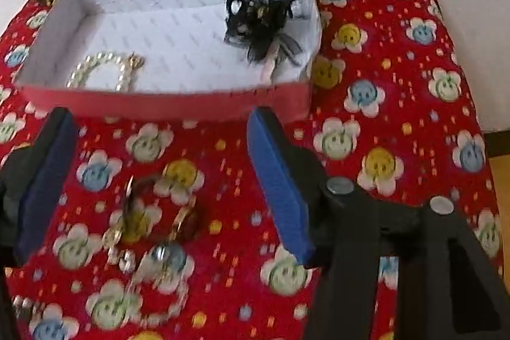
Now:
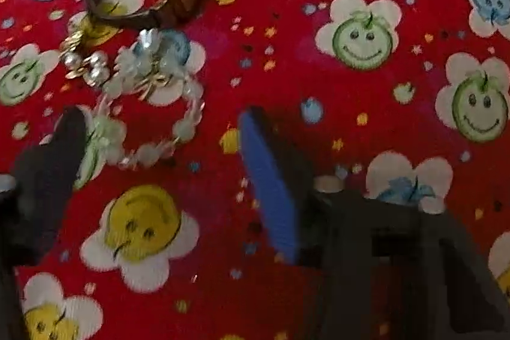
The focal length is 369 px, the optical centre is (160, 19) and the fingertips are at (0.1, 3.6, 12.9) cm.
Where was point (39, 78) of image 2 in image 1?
[88, 255]
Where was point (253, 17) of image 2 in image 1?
[228, 247]
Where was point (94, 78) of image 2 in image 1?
[126, 268]
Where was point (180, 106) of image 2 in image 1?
[174, 296]
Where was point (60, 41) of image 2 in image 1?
[103, 231]
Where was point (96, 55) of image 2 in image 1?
[128, 252]
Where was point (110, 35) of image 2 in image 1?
[137, 238]
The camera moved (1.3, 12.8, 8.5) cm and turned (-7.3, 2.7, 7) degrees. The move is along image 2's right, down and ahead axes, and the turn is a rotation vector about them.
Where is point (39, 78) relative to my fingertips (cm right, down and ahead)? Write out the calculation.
In image 1: (88, 255)
Lens distortion: too large to triangulate
Estimated depth: about 17.4 cm
Right of the camera: about -6.0 cm
Down from the camera: about 2.9 cm
Offset = (right, down, depth) - fingertips = (-6.0, 2.9, 17.4) - (0.1, 3.6, 12.9) = (-6.1, -0.7, 4.5) cm
Between the fingers? no
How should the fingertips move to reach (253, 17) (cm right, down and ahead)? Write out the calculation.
In image 1: (228, 247)
Lens distortion: too large to triangulate
Estimated depth: about 16.0 cm
Right of the camera = (x - centre x) * depth / focal length = (253 - 160) * 16.0 / 369 = 4.0 cm
Down from the camera = (y - centre y) * depth / focal length = (17 - 19) * 16.0 / 369 = -0.1 cm
Offset = (right, down, depth) - fingertips = (4.0, -0.1, 16.0) - (0.1, 3.6, 12.9) = (3.9, -3.7, 3.1) cm
Between the fingers? no
